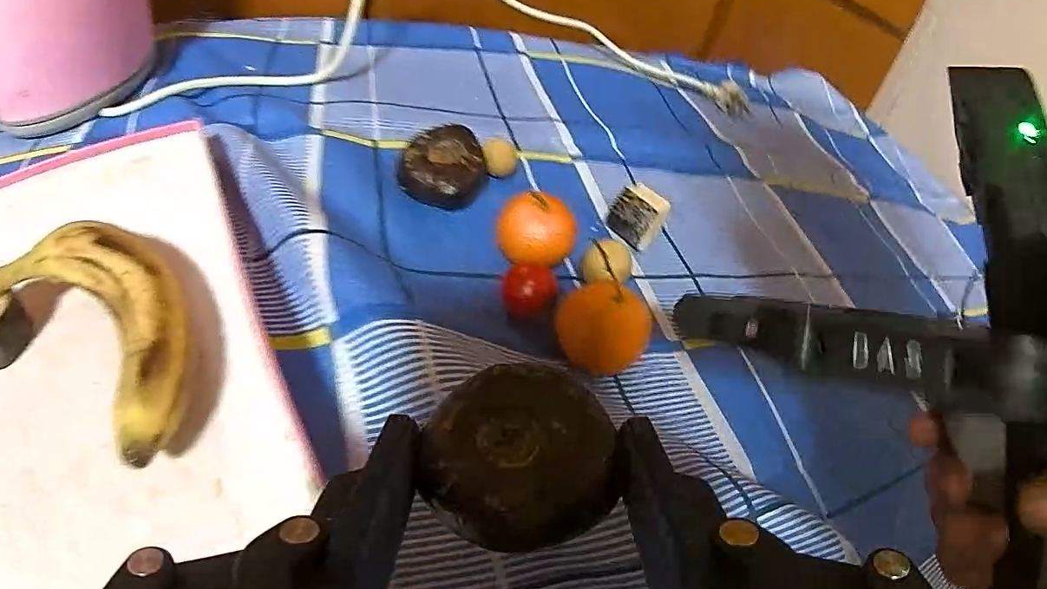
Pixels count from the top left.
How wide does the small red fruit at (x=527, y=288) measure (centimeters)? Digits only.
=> 2.4
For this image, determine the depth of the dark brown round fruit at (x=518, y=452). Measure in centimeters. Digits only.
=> 10.3
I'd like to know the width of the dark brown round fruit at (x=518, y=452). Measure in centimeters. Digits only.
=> 4.0
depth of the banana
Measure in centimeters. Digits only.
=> 16.1
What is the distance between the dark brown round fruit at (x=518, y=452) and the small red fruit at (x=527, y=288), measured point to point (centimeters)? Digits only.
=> 12.9
